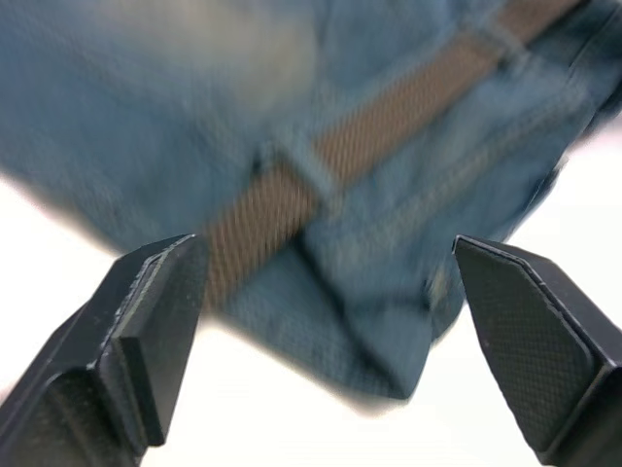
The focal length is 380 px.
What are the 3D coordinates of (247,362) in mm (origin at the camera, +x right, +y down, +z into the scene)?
(-25, 52, 155)

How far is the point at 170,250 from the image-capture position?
0.078m

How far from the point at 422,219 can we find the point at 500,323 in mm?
103

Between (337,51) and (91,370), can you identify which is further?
(337,51)

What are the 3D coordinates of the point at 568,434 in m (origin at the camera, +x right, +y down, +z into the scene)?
(0.044, 0.034, 0.065)

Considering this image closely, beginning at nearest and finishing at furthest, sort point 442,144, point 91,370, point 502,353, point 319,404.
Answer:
1. point 91,370
2. point 502,353
3. point 319,404
4. point 442,144

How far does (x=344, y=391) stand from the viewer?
0.516ft

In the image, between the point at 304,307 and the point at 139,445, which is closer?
the point at 139,445

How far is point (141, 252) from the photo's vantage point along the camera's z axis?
3.05 inches

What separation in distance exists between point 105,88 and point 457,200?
183mm

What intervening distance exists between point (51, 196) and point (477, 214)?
198 mm

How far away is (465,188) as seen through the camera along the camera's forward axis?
0.193m

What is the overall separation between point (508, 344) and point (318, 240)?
99 mm

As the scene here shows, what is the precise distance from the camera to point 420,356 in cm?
15.8

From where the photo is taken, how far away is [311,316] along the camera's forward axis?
0.163m

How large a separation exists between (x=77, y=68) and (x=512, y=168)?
23.0cm

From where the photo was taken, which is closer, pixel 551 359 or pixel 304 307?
pixel 551 359

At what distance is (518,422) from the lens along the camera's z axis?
77 mm

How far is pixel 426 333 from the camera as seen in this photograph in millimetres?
162

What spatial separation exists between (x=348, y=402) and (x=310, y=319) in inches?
1.44

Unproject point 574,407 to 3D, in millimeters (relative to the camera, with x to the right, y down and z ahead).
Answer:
(43, 28, 62)

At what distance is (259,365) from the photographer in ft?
0.511

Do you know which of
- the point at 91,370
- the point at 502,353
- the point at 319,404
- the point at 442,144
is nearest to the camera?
the point at 91,370
